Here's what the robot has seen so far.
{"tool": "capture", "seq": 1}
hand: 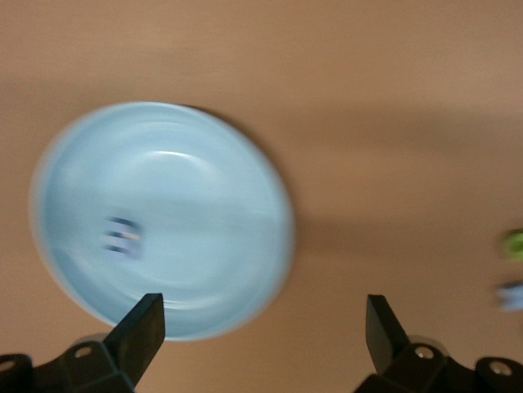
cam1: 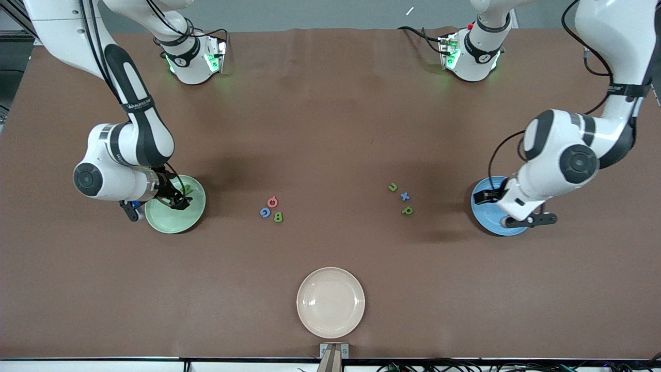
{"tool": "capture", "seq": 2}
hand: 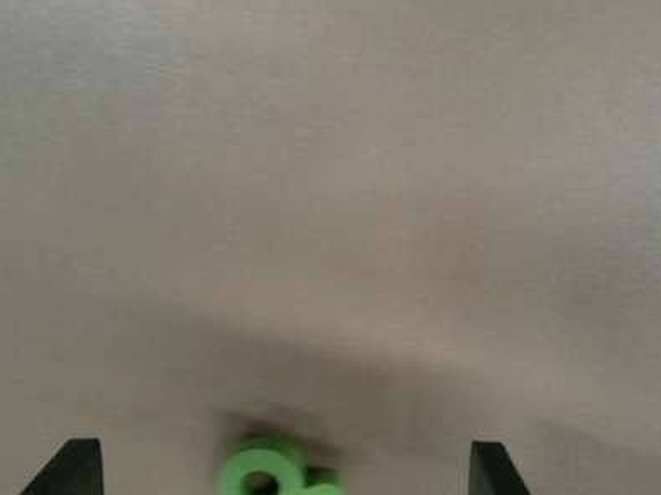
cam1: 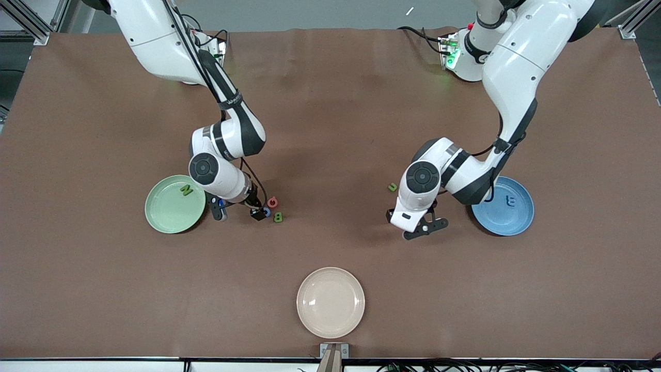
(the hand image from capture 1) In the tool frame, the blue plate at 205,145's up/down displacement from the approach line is 8.3 centimetres up.
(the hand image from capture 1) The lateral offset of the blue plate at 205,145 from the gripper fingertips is 5.3 centimetres left.
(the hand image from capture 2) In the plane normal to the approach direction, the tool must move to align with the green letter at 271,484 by 0.6 centimetres left and 1.1 centimetres down.
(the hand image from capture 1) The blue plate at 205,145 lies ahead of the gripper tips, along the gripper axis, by 11.2 centimetres.
